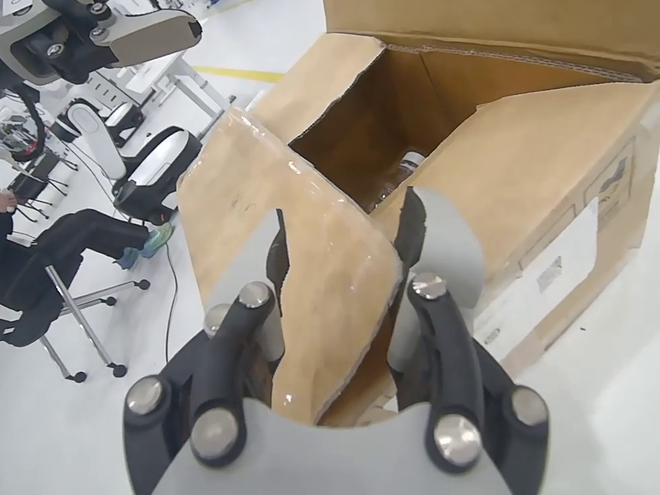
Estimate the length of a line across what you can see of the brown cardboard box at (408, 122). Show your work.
True size: about 30.4 cm
Opposite edges: (273, 89), (653, 183)
Size in pixels = sqrt((653 - 273)^2 + (183 - 89)^2) = 391 px
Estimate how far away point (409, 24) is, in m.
0.236
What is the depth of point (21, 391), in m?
2.103
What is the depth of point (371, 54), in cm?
25.4
